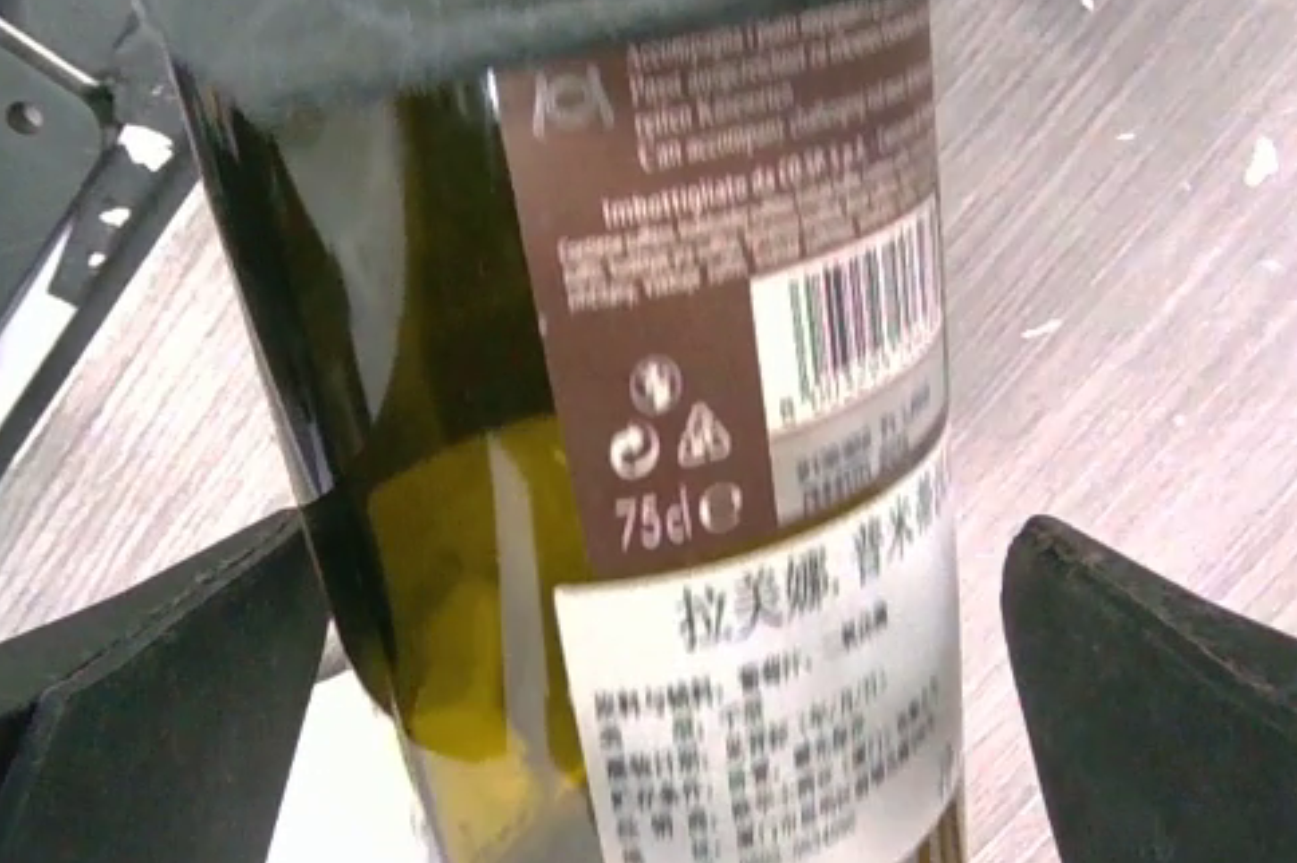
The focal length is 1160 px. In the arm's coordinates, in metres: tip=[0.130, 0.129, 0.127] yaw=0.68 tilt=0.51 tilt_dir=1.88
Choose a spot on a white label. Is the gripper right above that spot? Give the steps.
White label: pixel (762, 666)
Spot straight below the gripper: (656, 540)
Offset right in the image ≈ 0.000 m
Offset up in the image ≈ 0.016 m (measured parallel to the ground, though from here the point appears below the landing spot)
Image right, in the arm's axes = (cos(yaw), sin(yaw)) = (cos(0.68), sin(0.68)) = (0.778, 0.629)
Image up, in the arm's axes = (-sin(yaw), cos(yaw)) = (-0.629, 0.778)
Move = offset right × image right + offset up × image up = 0.000 × (0.778, 0.629) + 0.016 × (-0.629, 0.778) = (-0.010, 0.012) m
Target = tip + move = (0.130, 0.129) + (-0.010, 0.012) = (0.120, 0.141) m
Length of the move = √((-0.010)² + 0.012²) = 0.016 m
Lined up (within 0.02 m)? 0.016 < 0.02, so yes
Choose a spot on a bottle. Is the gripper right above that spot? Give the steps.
Bottle: pixel (588, 258)
Spot straight below the gripper: (656, 540)
Offset right in the image ≈ -0.014 m
Offset up in the image ≈ 0.051 m
Image right, in the arm's axes = (cos(yaw), sin(yaw)) = (cos(0.68), sin(0.68)) = (0.778, 0.629)
Image up, in the arm's axes = (-sin(yaw), cos(yaw)) = (-0.629, 0.778)
Move = offset right × image right + offset up × image up = -0.014 × (0.778, 0.629) + 0.051 × (-0.629, 0.778) = (-0.043, 0.031) m
Target = tip + move = (0.130, 0.129) + (-0.043, 0.031) = (0.087, 0.160) m
Length of the move = √((-0.043)² + 0.031²) = 0.053 m
Lined up (within 0.02 m)? 0.053 ≥ 0.02, so no
